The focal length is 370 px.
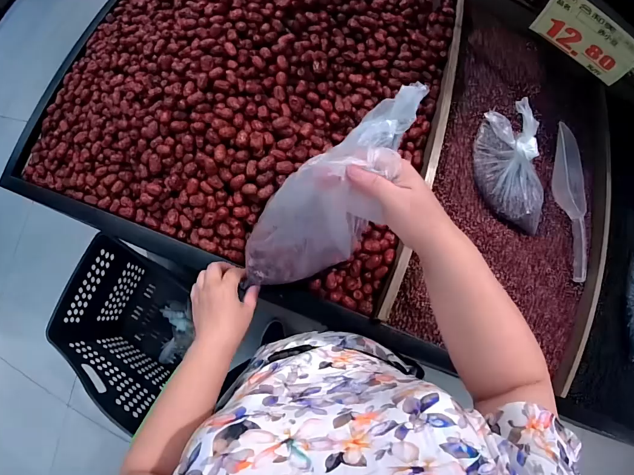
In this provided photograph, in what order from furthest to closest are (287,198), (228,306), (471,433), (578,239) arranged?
(578,239) > (228,306) > (287,198) > (471,433)

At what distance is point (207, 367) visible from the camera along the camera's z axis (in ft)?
1.374

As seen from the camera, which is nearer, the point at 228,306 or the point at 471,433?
the point at 471,433

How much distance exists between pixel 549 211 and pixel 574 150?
0.481 ft

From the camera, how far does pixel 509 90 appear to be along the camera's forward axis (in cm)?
65.7

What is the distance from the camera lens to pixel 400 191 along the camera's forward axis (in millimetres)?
314

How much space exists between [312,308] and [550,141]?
590 mm

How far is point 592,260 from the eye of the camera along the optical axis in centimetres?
59.3

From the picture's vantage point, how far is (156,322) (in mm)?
1273

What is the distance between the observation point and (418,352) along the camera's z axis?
584 millimetres

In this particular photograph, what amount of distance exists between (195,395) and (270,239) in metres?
0.214

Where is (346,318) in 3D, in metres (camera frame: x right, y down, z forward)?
(0.046, 0.120, 0.550)

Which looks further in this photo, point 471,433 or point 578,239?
point 578,239

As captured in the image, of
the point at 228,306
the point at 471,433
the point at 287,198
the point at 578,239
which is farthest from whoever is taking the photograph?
the point at 578,239

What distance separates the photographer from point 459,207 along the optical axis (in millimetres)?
590

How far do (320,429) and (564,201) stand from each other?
24.00 inches

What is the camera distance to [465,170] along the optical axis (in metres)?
0.603

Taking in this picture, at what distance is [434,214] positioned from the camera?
31.7 centimetres

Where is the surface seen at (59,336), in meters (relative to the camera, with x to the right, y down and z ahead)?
(-0.766, 0.284, 0.891)

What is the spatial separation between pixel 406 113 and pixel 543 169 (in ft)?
1.584

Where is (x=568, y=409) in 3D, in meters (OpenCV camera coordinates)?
(0.515, 0.305, 0.550)

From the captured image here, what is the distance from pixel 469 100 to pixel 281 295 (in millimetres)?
492
